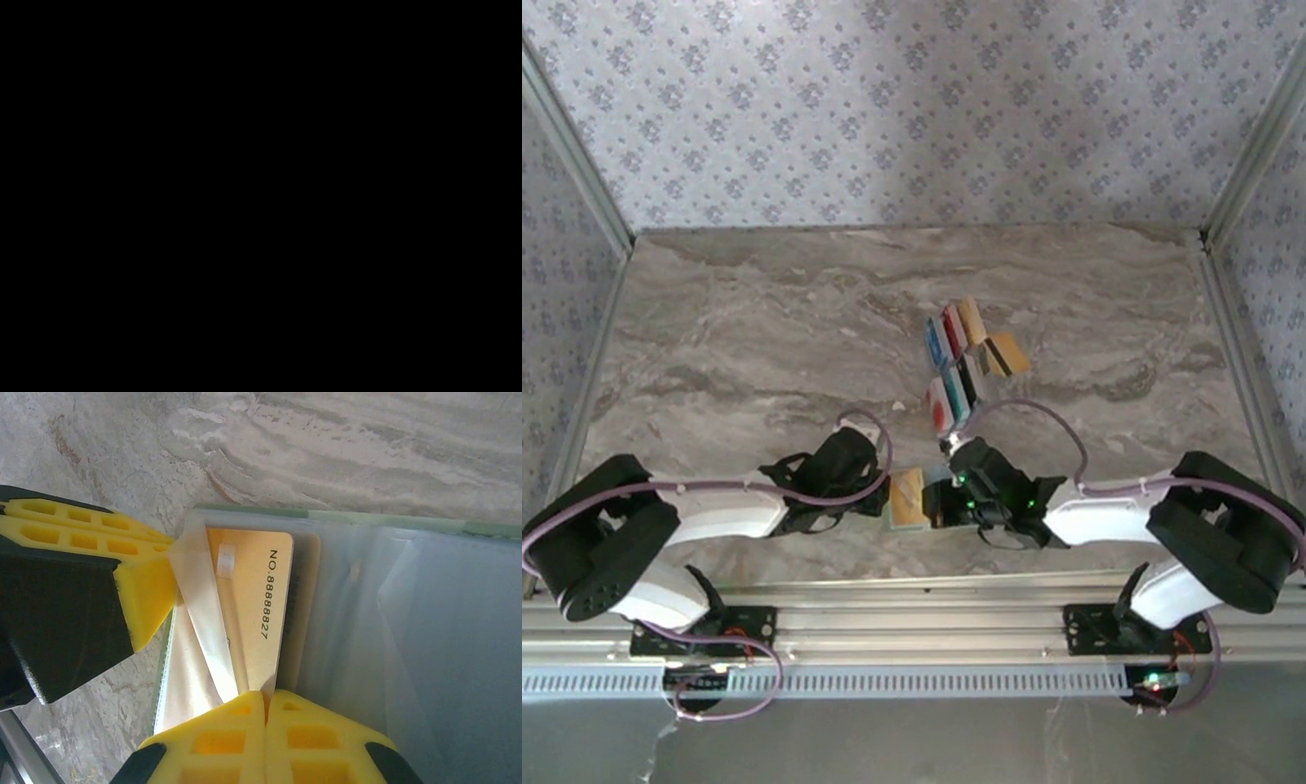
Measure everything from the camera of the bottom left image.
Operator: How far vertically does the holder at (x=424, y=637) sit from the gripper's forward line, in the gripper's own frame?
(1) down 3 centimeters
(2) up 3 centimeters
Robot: 2
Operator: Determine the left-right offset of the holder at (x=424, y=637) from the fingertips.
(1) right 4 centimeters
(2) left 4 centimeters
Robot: 1
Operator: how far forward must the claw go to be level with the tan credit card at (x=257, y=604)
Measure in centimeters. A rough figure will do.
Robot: 1 centimeter
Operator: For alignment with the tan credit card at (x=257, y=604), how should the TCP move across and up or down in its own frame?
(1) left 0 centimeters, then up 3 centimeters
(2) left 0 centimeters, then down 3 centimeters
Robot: 1
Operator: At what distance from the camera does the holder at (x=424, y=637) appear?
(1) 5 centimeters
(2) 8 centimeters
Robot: 2
